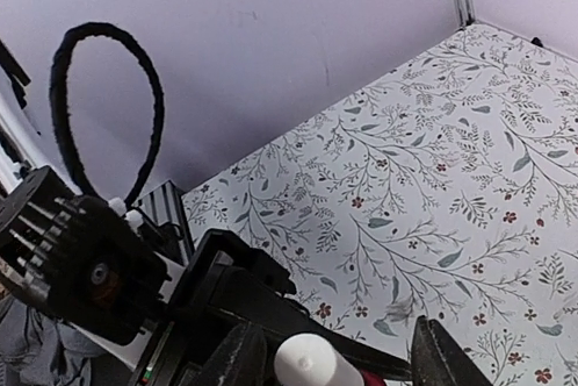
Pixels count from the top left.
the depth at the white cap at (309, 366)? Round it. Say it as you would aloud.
Three inches
